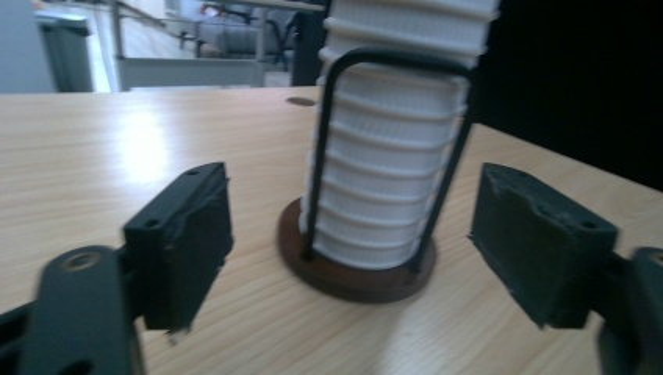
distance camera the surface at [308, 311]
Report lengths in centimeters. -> That's 17.7 cm.
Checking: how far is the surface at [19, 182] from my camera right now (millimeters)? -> The camera is 239 mm from the surface at [19, 182].
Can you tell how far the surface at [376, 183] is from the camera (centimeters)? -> Around 17.1 cm.
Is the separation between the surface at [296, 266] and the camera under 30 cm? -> yes
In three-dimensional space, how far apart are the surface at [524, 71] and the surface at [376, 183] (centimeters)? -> Roughly 61.7 cm in a straight line.
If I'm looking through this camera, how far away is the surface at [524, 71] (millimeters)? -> Somewhere near 636 mm.
